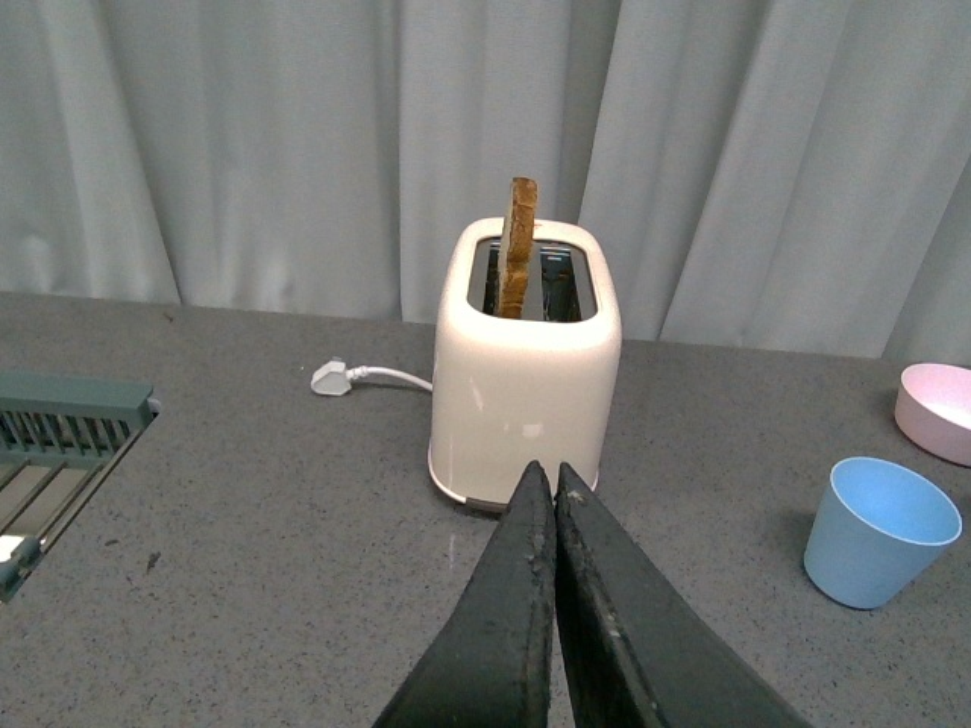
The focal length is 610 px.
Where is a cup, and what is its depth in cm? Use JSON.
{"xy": [854, 564], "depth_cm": 39.3}
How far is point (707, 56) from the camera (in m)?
0.550
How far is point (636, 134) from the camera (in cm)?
57.4
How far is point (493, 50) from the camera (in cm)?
55.1
